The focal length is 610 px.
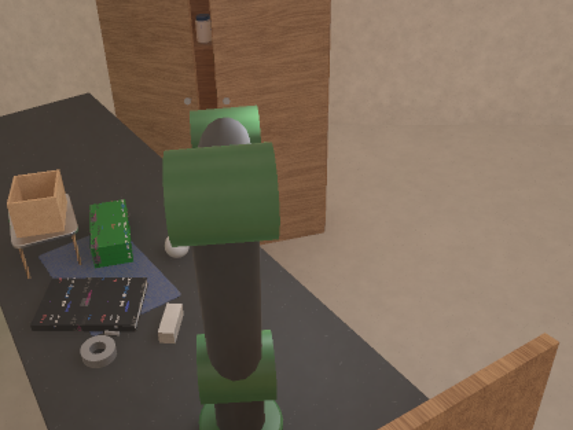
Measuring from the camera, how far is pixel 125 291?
4.133ft

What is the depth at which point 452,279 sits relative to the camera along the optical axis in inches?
98.95

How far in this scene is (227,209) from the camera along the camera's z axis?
0.590 metres

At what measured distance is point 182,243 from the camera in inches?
24.33

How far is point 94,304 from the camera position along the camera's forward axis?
48.29 inches

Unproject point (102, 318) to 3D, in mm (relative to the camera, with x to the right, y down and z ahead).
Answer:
(-371, 209, 1193)

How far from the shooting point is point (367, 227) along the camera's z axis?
2.812 m

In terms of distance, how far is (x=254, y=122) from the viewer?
0.971 meters

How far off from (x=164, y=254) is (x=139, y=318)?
0.215m

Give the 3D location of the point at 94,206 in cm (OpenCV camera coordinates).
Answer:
(-47.8, -1.9, 146.2)

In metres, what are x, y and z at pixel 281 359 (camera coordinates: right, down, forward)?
(-0.014, 0.265, 1.136)

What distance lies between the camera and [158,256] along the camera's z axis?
4.569 feet

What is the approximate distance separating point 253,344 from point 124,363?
0.415 m

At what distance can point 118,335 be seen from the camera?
1175mm
